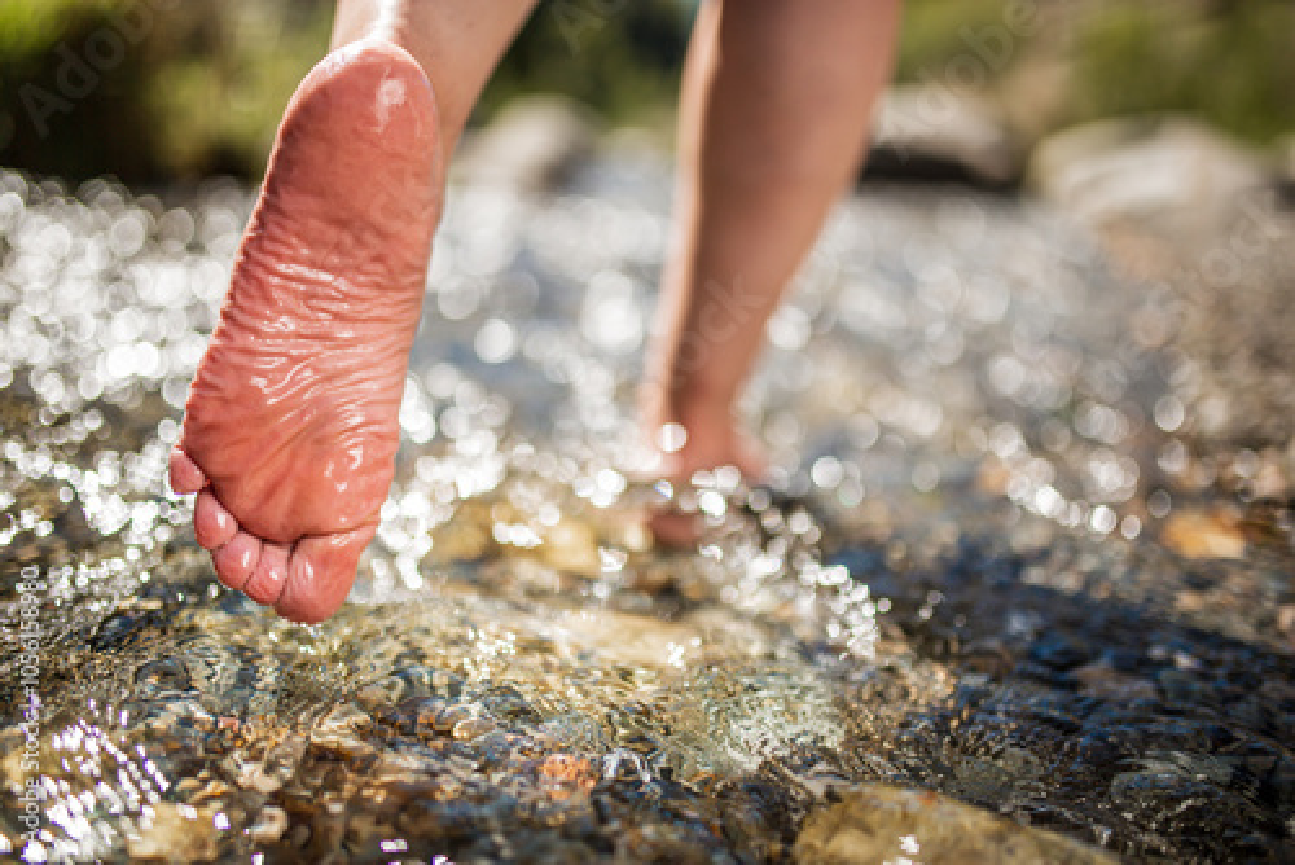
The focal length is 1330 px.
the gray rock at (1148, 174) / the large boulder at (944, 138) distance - 0.5 m
